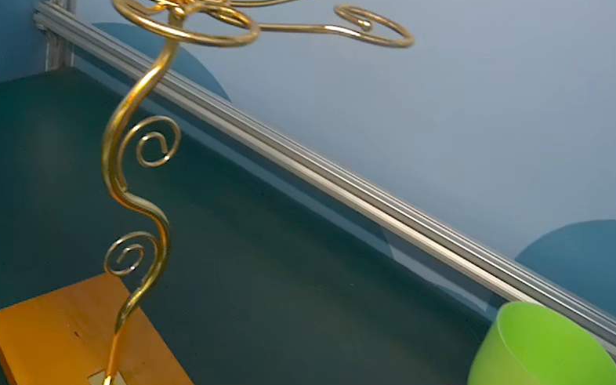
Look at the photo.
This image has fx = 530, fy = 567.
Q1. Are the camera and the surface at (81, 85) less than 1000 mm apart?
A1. Yes

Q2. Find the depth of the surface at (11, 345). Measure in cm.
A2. That's 41.8 cm.

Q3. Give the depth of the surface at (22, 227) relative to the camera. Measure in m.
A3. The depth is 0.550 m.

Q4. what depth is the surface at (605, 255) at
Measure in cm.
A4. Looks like 62.1 cm.

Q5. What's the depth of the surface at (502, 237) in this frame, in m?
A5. Maybe 0.661 m.

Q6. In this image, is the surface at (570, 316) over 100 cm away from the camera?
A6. No

